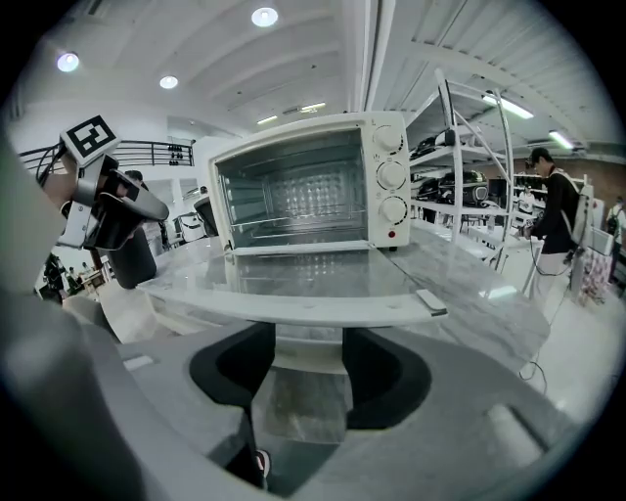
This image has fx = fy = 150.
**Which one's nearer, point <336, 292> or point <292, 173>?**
The closer one is point <336, 292>.

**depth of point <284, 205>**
Roughly 525 mm from the viewpoint.

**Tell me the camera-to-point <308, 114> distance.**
It's about 5444 mm away.

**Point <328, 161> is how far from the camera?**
Depth: 404 mm.

